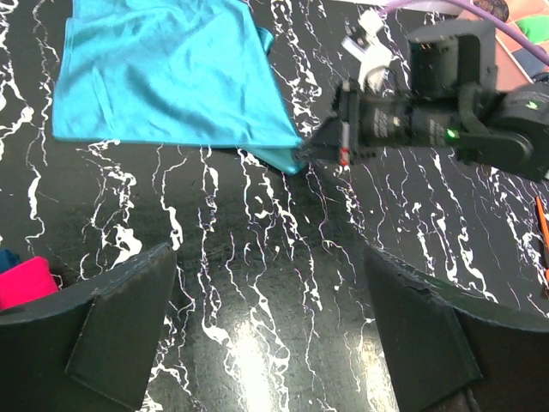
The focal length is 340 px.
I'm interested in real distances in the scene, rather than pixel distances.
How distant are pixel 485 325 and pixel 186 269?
34.6 cm

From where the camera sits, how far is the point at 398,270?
0.112 meters

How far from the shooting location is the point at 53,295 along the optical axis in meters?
0.087

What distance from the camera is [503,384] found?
0.204 feet

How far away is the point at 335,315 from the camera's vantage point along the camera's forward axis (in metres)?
0.411

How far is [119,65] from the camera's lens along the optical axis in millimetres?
430

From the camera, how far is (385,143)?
0.369 m

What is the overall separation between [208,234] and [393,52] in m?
0.487

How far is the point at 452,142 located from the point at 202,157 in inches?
11.29

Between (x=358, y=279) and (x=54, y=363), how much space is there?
0.406 meters

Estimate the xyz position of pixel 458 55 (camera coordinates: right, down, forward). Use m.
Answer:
(0.158, -0.133, 0.286)

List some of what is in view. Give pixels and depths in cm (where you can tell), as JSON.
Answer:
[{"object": "thin orange utensil", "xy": [541, 214]}, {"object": "pink-red cloth", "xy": [21, 278], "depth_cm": 29.5}]

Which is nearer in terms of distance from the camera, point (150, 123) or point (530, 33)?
point (150, 123)

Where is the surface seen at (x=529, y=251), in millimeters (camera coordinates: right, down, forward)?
(417, 70, 543)

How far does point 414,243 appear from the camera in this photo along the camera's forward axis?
1.581 ft

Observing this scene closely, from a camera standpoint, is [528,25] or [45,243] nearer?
[45,243]

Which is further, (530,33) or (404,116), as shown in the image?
(530,33)

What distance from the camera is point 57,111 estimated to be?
1.296ft
